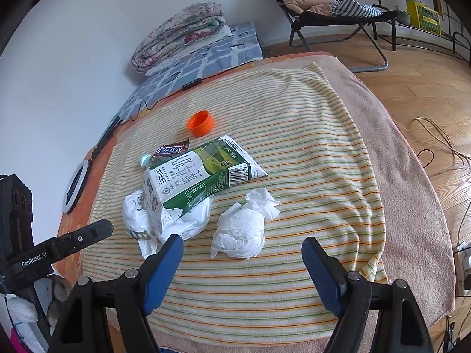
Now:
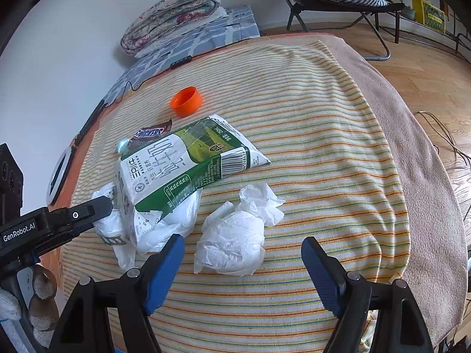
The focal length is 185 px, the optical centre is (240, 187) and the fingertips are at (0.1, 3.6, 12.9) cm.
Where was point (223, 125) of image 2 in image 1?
[232, 144]
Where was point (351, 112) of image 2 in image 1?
[337, 128]
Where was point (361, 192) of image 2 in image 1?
[341, 193]
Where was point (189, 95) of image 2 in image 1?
[203, 118]
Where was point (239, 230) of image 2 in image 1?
[245, 221]
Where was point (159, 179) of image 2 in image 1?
[182, 185]
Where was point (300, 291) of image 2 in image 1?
[293, 271]
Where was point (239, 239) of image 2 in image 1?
[245, 227]
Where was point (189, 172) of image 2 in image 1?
[205, 181]
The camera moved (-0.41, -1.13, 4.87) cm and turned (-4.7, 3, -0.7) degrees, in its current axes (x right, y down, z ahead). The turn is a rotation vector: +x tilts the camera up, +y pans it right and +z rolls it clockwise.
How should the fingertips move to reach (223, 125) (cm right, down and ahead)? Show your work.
Same point in image 1: (232, 144)
Lens distortion: small
Corrected for the turn = (232, 144) rotated by (4.7, -3, 0.7) degrees = (223, 127)
Disparity in y = 127 - 125 = 2 px, too small to triangulate
Depth ≈ 18.6 cm
Right of the camera ≈ -1.8 cm
Down from the camera ≈ -6.6 cm
Offset = (right, down, depth) - fingertips = (-1.8, -6.6, 18.6) - (0.1, 3.6, 12.9) = (-1.9, -10.2, 5.7) cm
Between the fingers? no
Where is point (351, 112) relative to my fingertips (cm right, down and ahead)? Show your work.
Same point in image 1: (337, 128)
Lens distortion: too large to triangulate
Depth ≈ 17.3 cm
Right of the camera ≈ 12.8 cm
Down from the camera ≈ -8.7 cm
Offset = (right, down, depth) - fingertips = (12.8, -8.7, 17.3) - (0.1, 3.6, 12.9) = (12.7, -12.3, 4.4) cm
Between the fingers? no
